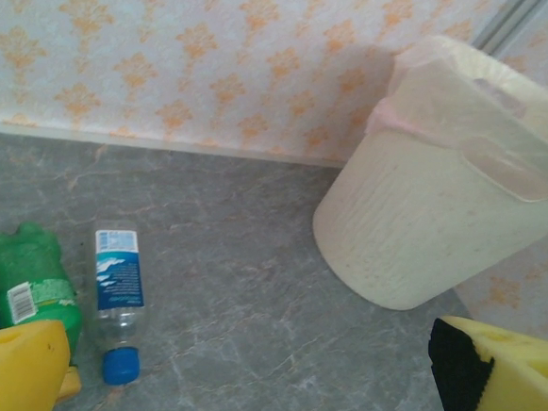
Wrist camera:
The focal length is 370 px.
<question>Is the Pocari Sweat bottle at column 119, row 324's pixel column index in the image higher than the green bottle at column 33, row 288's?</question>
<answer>Yes</answer>
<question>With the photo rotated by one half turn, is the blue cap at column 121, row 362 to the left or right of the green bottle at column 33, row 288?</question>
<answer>Left</answer>
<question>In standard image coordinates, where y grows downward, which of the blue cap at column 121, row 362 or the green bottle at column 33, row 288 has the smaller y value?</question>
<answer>The green bottle</answer>
